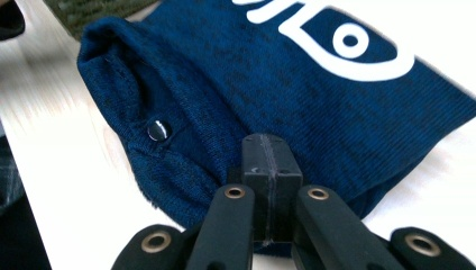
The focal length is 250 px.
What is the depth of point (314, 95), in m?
0.137
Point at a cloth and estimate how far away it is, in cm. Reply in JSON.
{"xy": [228, 69], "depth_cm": 16.4}
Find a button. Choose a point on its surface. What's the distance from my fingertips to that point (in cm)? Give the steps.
Where the fingertips would meet: at (256, 149), depth ≈ 11.2 cm
Button: at (159, 131), depth ≈ 15.3 cm
Forward = object depth − fingertip depth = 15.3 − 11.2 = 4.1 cm
Right of the fingertips ≈ -5.7 cm
Down from the fingertips ≈ -0.9 cm
Distance = √(forward² + right² + down²) = √(4.1² + (-5.7)² + (-0.9)²) = 7.1 cm
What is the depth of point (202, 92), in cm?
14.0
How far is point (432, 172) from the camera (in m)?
0.149
